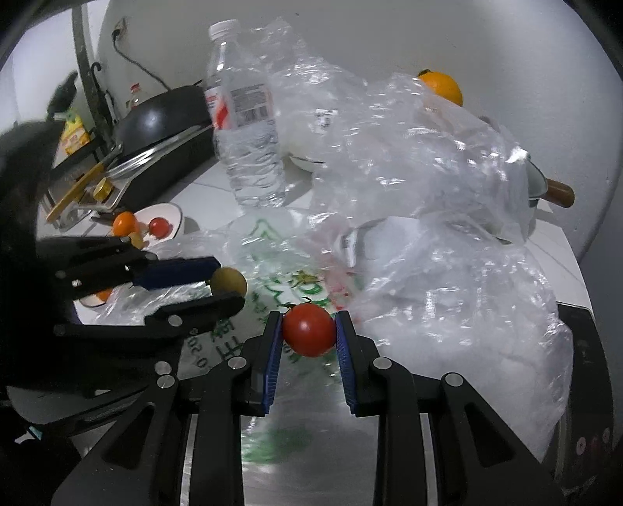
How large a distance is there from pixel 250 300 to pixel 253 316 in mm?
16

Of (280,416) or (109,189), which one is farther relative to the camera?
(109,189)

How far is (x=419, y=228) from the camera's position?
130 mm

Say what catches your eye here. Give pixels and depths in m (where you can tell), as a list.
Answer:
- black wok (164,116): 0.365 m
- orange (442,86): 0.265 m
- white plate (171,212): 0.272 m
- printed plastic bag (273,249)
- red cherry tomato (308,330): 0.108 m
- wooden pot handle (559,192)

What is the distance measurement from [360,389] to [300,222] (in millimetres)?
133

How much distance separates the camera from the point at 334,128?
0.162 m

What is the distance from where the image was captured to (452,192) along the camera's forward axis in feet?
0.352

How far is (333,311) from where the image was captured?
17.2 cm

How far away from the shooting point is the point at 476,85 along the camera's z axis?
0.296m

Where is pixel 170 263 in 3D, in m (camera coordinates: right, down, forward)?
(-0.086, 0.006, 0.132)

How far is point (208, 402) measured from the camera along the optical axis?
58 mm

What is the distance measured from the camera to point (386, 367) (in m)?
0.074

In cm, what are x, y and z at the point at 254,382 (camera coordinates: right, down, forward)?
(-1.9, 4.4, 7.2)

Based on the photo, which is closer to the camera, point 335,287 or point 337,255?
point 337,255

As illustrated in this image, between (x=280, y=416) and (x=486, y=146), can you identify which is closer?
(x=486, y=146)

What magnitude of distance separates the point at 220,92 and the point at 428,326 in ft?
0.830

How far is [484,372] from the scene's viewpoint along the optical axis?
108mm

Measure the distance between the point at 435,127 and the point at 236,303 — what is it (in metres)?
0.150
